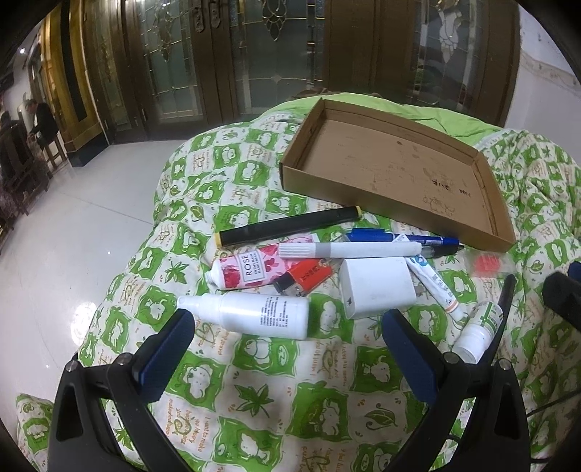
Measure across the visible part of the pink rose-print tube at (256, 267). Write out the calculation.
True size ≈ 7.1 cm
Opposite edges: (206, 280), (291, 259)
Apparent size = √((291 - 206)² + (280 - 259)²) = 88 px
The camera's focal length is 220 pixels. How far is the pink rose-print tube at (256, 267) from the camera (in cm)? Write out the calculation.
Depth = focal length · true size / apparent size = 220 · 7.1 / 88 = 17.8 cm
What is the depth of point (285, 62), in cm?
87.3
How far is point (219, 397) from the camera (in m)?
0.12
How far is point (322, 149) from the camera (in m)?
0.29
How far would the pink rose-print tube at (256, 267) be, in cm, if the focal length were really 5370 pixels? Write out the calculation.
Depth = focal length · true size / apparent size = 5370 · 7.1 / 88 = 433.3 cm
